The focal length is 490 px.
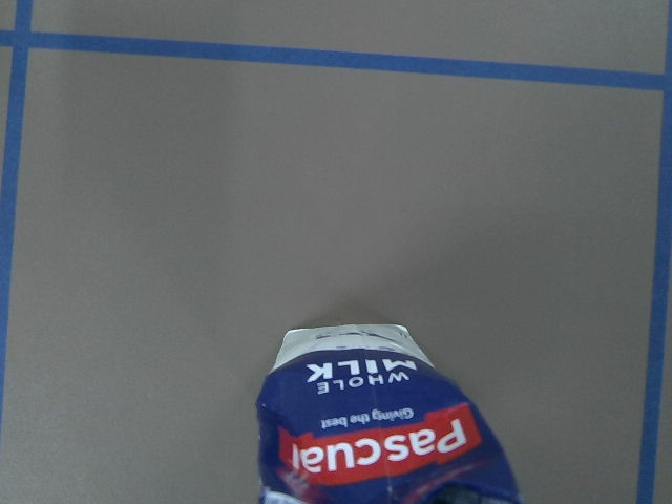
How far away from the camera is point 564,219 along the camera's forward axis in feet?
0.966

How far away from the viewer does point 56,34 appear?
295mm

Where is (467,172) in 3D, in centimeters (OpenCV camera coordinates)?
(7.9, -5.0, 29.4)

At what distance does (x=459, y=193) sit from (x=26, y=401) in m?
0.291

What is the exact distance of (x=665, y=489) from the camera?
11.59 inches

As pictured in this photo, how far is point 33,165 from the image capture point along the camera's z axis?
295mm

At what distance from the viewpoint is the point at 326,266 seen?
295 millimetres

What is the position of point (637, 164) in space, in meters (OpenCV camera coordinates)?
(0.182, -0.055, 0.294)

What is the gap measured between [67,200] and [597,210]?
0.320 metres

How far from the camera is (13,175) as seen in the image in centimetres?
29.5

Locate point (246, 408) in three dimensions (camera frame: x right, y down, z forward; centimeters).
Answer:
(-5.4, 9.3, 29.5)

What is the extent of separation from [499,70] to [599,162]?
0.268ft

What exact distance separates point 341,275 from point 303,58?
0.436ft

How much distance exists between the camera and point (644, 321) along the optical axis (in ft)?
0.966

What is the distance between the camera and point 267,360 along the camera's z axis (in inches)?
11.61

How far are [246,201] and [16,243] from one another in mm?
142

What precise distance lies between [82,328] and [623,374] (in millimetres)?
328

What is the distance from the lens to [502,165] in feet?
0.965
